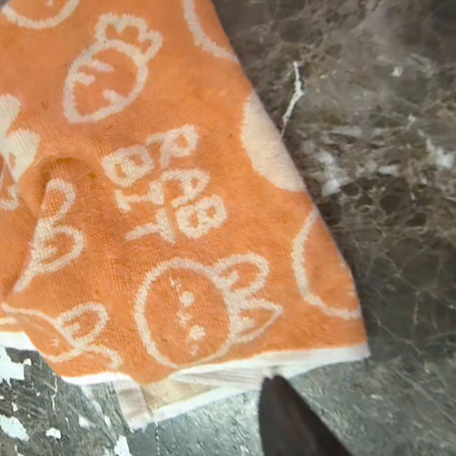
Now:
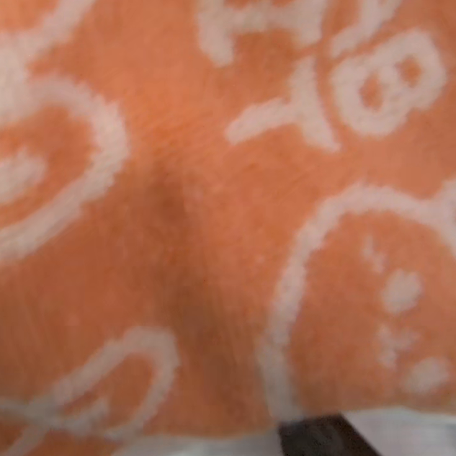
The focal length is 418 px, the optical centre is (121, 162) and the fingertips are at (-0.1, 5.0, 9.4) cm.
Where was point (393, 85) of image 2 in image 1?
[203, 217]
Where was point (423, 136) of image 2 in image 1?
[213, 239]
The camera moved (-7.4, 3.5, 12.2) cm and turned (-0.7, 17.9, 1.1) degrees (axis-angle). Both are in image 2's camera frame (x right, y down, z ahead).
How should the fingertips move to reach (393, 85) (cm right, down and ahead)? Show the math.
Same point in image 1: (203, 217)
Lens distortion: small
With the camera's turn undone = (203, 217) rotated by (0.7, -17.9, -1.1) degrees = (72, 211)
Disparity in x = 72 - 393 = -321 px
Pixels from centre = 72 - 121 = -49 px
Depth = (focal length * move right - pixels from centre * move ahead) / disparity = (418 * (-7.4) - (-49) * 12.2) / (-321) = (-3093.2 - (-597.8)) / (-321) = -2495.4 / (-321) = 7.8 cm
Right of the camera = (x - centre x) * depth / focal length = (393 - 121) * 7.8 / 418 = 5.1 cm
Down from the camera = (y - centre y) * depth / focal length = (85 - 162) * 7.8 / 418 = -1.4 cm
From the fingertips = (right, down, depth) - fingertips = (5.1, -1.4, 7.8) - (-0.1, 5.0, 9.4) = (5.2, -6.4, -1.6) cm
Would the fingertips close on that exact spot? no
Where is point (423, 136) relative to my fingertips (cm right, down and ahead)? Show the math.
Same point in image 1: (213, 239)
Lens distortion: small
With the camera's turn undone = (213, 239) rotated by (0.7, -17.9, -1.1) degrees = (82, 232)
Disparity in x = 82 - 423 = -341 px
Pixels from centre = 82 - 121 = -39 px
Depth = (focal length * move right - pixels from centre * move ahead) / disparity = (418 * (-7.4) - (-39) * 12.2) / (-341) = (-3093.2 - (-475.8)) / (-341) = -2617.4 / (-341) = 7.7 cm
Right of the camera = (x - centre x) * depth / focal length = (423 - 121) * 7.7 / 418 = 5.6 cm
Down from the camera = (y - centre y) * depth / focal length = (136 - 162) * 7.7 / 418 = -0.5 cm
From the fingertips = (right, down, depth) - fingertips = (5.6, -0.5, 7.7) - (-0.1, 5.0, 9.4) = (5.7, -5.5, -1.7) cm
Would the fingertips close on that exact spot? no
